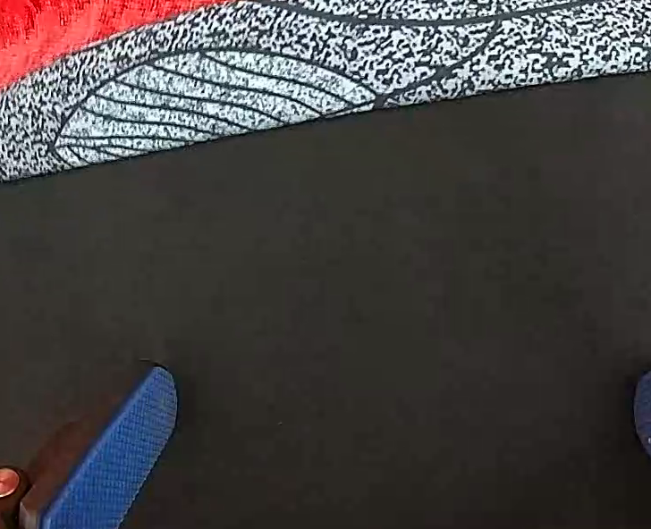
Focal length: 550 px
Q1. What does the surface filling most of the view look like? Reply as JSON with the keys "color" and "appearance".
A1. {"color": "very dark grey or black", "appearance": "plain and matte"}

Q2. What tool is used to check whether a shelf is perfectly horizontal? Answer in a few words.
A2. A spirit level

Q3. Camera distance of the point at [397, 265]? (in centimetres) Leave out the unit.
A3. 12.3

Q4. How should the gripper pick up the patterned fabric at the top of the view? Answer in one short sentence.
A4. Pinch its near edge gently between the fingers and lift slowly so it doesn't slip or bunch up.

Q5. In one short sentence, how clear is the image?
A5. The main shapes are easy to make out, but the image is a little soft and lacks fine detail.

